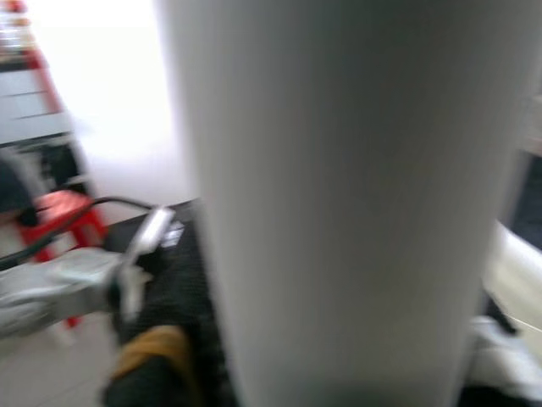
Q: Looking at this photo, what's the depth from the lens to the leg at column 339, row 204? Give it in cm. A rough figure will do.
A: 5 centimeters.
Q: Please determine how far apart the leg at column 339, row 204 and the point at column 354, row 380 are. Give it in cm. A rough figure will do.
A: 4 centimeters.
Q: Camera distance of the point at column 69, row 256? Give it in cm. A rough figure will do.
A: 31 centimeters.
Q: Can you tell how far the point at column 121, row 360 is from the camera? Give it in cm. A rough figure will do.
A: 6 centimeters.
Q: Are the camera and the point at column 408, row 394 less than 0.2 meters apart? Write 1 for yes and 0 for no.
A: 1
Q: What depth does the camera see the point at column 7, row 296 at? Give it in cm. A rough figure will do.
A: 28 centimeters.
